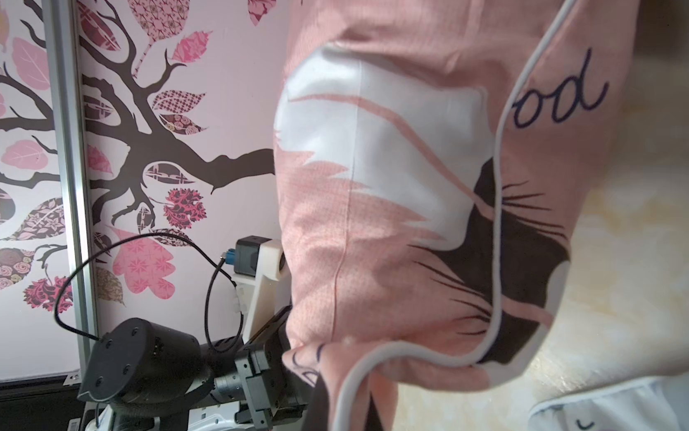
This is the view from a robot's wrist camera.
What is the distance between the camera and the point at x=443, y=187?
~93 millimeters
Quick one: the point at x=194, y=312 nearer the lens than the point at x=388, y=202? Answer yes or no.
No
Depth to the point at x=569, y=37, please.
~99 millimeters
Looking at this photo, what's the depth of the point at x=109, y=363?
~217 millimeters
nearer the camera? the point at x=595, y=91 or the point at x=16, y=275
The point at x=595, y=91
